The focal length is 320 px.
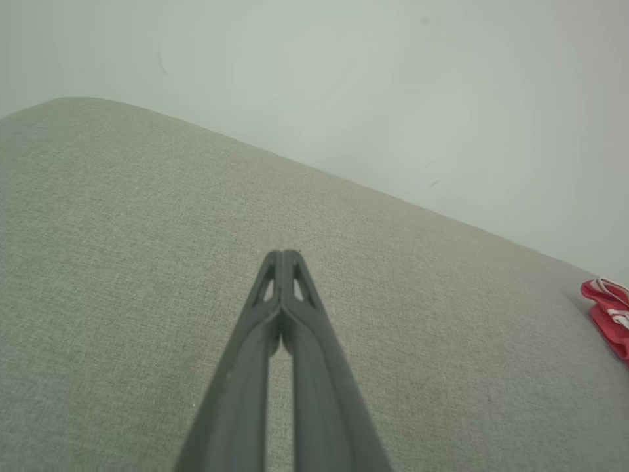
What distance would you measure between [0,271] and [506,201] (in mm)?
819

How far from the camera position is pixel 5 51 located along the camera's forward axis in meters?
0.488

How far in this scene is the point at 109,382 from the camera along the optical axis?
159mm

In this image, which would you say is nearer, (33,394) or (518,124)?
(33,394)

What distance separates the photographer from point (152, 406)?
162mm

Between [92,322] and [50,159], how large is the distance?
0.182m

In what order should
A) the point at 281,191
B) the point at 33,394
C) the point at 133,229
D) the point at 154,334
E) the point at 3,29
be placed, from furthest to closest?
the point at 3,29 → the point at 281,191 → the point at 133,229 → the point at 154,334 → the point at 33,394

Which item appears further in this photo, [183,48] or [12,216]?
[183,48]

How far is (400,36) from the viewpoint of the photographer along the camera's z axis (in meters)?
0.525

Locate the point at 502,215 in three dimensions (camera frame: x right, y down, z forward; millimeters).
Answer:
(406, -46, 742)

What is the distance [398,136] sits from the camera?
2.055 ft

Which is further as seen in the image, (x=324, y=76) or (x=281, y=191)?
(x=324, y=76)

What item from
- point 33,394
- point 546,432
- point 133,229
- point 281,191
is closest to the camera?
point 33,394

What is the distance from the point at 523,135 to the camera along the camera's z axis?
0.637 meters

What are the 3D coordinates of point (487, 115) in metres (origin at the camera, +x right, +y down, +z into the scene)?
(0.314, -0.222, 0.611)

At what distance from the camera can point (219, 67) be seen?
53.5 cm

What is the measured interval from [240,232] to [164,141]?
0.568 feet

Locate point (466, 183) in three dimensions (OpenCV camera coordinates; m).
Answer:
(0.310, -0.109, 0.692)

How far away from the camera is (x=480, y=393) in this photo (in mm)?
256

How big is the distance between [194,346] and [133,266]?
71 millimetres

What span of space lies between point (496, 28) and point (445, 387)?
0.561 metres

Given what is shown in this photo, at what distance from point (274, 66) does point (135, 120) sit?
0.270m

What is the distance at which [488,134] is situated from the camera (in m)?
0.632
